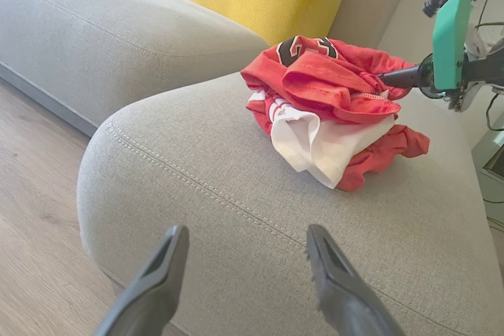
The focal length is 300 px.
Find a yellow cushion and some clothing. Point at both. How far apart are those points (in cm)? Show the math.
Yellow cushion: at (283, 13), depth ≈ 92.9 cm
Clothing: at (320, 92), depth ≈ 29.9 cm
Gap in the image plane ≈ 47.6 cm
Depth gap = 92.9 − 29.9 = 63.0 cm
Total distance = √(gap in the image plane² + depth gap²) = √(47.6² + 63.0²) = 79.0 cm
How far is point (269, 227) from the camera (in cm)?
30.0
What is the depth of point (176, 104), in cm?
39.9
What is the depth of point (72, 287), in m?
0.521
